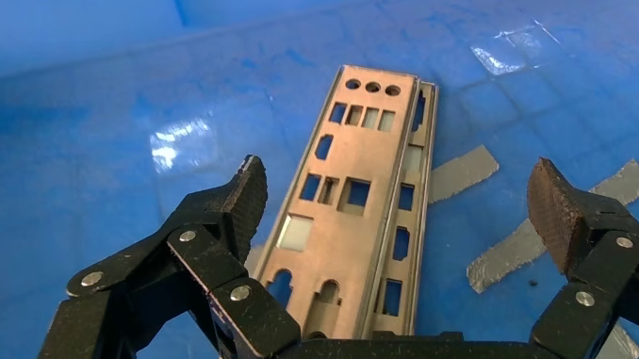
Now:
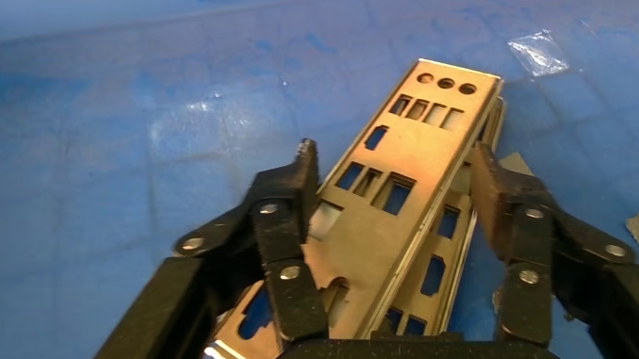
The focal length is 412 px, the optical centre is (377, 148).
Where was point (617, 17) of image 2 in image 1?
[568, 16]
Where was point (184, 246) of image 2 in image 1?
on the gripper
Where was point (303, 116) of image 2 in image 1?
[290, 126]
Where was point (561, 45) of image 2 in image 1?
[518, 45]
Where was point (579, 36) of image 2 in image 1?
[534, 35]
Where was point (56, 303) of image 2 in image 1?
hidden
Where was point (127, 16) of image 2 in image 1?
[118, 44]
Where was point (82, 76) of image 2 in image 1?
[82, 104]
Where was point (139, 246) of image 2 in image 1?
hidden
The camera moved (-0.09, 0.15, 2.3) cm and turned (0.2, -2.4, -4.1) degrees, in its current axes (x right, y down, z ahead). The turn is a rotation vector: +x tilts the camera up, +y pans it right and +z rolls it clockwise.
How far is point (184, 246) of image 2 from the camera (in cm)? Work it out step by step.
In image 1: it moves with the camera, so can't triangulate
Depth by eye ≈ 10.3 cm
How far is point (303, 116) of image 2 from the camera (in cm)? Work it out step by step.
In image 1: (290, 126)
Lens distortion: small
With the camera's turn undone = (290, 126) rotated by (-0.2, 2.4, 4.1) degrees = (310, 122)
Disparity in x = 310 − 303 = 7 px, too small to triangulate
Depth by eye ≈ 19.8 cm
